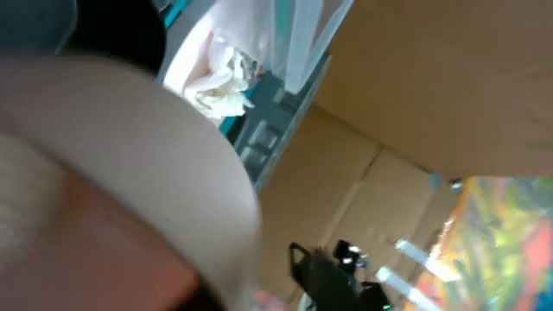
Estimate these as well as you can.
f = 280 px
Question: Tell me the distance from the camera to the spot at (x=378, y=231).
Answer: 114.5 centimeters.

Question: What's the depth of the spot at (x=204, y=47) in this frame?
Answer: 24.4 centimeters.

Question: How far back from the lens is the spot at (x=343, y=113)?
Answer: 111.7 centimeters.

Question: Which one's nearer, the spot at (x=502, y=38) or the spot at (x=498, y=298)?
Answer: The spot at (x=502, y=38).

